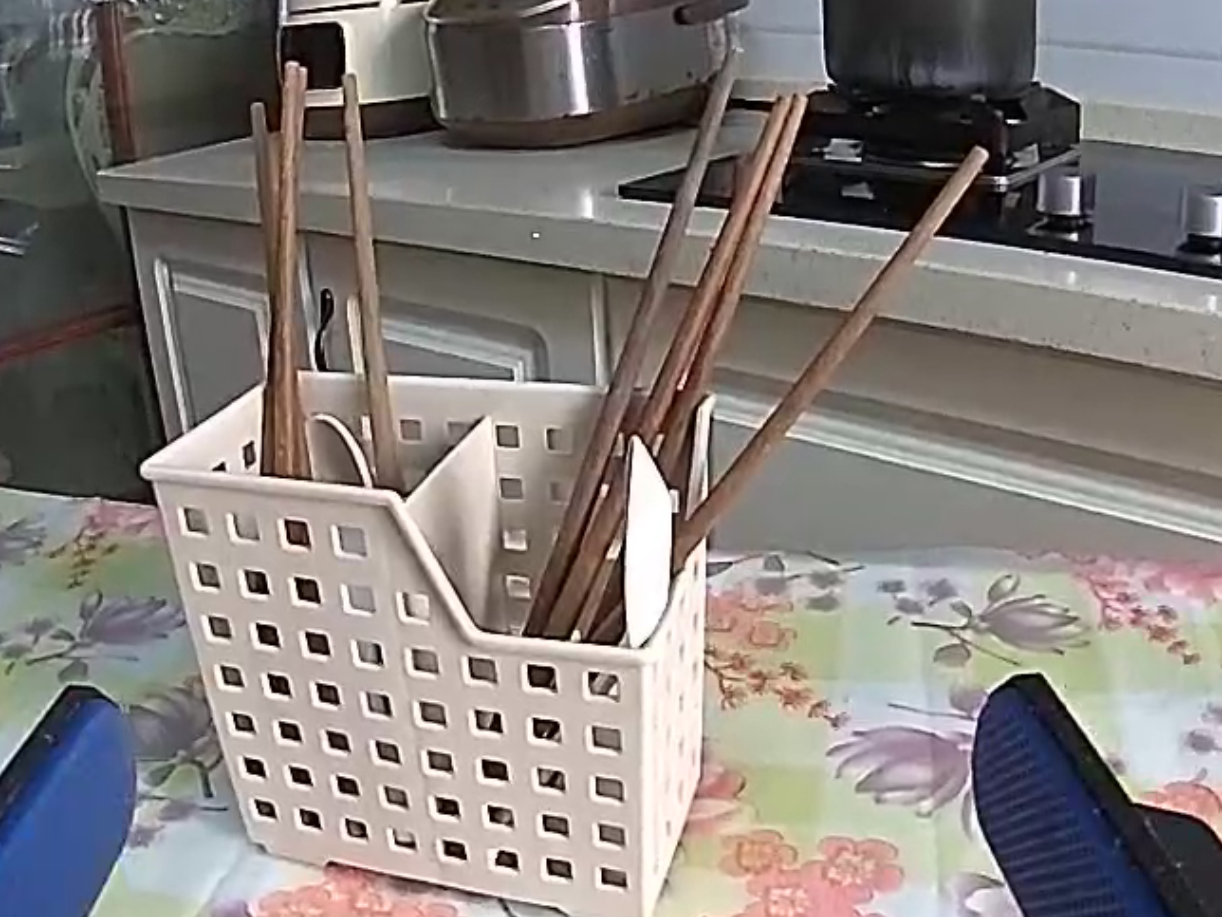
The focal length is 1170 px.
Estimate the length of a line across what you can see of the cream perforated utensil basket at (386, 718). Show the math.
True size ≈ 16.1 cm
Edge pixels: (416, 881), (427, 380)
Size in the image = √((427 - 416)² + (881 - 380)²) = 501 px
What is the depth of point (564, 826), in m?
0.325
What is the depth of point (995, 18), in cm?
86.8
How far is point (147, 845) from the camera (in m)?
0.376
